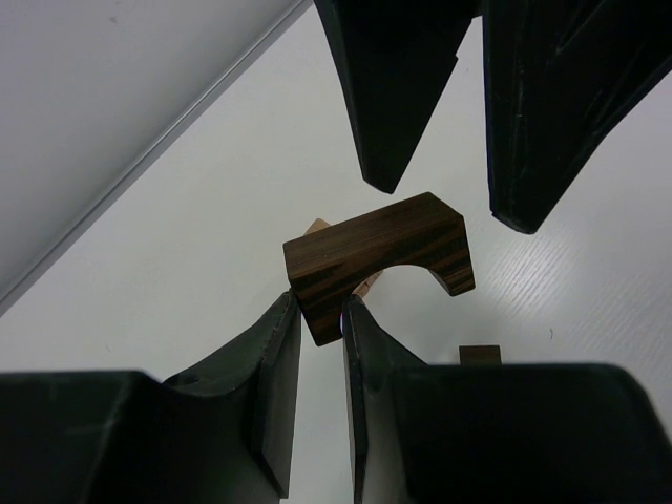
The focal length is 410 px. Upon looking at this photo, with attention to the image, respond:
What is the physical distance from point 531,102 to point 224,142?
0.554 meters

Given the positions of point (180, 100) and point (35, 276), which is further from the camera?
point (180, 100)

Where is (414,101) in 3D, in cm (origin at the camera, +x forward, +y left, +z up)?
(15.2, -2.8, 5.6)

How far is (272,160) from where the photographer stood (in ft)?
1.793

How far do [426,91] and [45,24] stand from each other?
1.873 ft

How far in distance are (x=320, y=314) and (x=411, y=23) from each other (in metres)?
0.104

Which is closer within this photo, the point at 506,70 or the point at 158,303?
the point at 506,70

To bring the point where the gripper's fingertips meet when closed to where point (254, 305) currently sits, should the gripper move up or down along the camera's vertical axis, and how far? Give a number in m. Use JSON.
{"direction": "down", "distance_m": 0.040}

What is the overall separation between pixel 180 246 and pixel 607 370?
21.27 inches

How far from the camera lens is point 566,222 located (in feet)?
1.356

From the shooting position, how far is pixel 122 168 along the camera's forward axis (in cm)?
66.0

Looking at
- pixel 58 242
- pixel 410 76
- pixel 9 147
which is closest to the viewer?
pixel 410 76

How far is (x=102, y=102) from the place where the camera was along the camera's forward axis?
59.5 cm

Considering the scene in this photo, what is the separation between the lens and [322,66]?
59.9 centimetres

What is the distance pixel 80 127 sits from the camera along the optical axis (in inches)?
23.20

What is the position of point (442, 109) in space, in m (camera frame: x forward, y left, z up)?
(0.509, -0.127, 0.177)

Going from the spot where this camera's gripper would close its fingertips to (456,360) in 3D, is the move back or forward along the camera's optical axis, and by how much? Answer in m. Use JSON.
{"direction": "forward", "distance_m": 0.236}

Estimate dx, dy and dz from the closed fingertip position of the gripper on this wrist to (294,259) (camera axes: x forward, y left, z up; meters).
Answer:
(-0.012, 0.008, 0.016)

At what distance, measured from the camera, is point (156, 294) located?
1.650 feet

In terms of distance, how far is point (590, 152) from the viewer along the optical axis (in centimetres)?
9.7

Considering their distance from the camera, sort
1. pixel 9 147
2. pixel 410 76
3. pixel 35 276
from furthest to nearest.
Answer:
1. pixel 35 276
2. pixel 9 147
3. pixel 410 76

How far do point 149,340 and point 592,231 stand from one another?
1.619 ft

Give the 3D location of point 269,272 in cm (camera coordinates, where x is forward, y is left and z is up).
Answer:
(47.5, 8.1, -2.3)

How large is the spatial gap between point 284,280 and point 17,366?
364 millimetres

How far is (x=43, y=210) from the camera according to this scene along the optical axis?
2.006ft

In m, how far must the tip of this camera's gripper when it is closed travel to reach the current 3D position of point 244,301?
0.336

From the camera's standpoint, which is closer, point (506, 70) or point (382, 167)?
point (506, 70)
